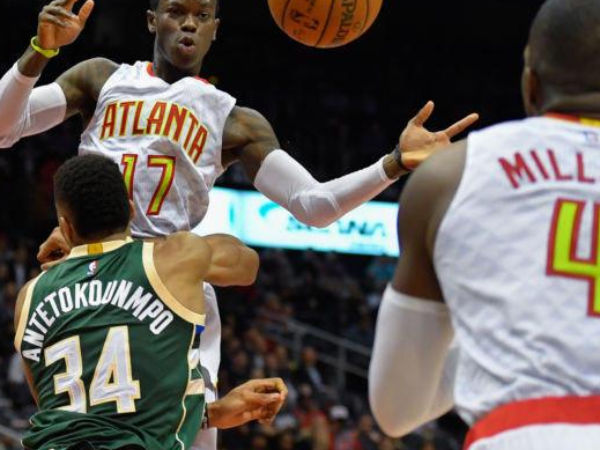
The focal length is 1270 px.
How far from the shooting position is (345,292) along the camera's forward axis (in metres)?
20.4

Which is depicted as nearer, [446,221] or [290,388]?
[446,221]

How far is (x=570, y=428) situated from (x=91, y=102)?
10.8 ft

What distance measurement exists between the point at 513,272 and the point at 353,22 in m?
3.26

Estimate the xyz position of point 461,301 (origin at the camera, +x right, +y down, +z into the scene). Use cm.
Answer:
(32, 15, 247)

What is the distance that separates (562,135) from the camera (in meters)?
2.51

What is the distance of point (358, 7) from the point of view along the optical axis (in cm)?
553

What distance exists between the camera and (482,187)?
2.48m

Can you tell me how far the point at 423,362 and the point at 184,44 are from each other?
9.12ft

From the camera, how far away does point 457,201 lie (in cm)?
248

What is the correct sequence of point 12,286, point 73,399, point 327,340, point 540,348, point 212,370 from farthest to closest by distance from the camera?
point 327,340 → point 12,286 → point 212,370 → point 73,399 → point 540,348

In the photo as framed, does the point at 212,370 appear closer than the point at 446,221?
No

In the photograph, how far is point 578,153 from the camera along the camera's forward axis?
8.14 feet

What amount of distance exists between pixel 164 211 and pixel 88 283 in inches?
41.8

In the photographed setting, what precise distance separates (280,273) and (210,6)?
15.0 m

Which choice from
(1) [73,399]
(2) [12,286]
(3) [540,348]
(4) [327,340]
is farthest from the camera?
(4) [327,340]

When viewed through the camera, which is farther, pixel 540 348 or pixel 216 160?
pixel 216 160

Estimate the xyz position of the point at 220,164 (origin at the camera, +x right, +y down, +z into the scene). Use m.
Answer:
(-0.32, -0.24, 5.11)

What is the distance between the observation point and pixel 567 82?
2599mm

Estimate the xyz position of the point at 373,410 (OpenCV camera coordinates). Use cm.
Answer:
(16, 39, 269)

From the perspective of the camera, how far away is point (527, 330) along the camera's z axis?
2365 mm

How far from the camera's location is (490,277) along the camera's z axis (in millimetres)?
2433

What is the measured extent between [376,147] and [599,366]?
20.7 metres
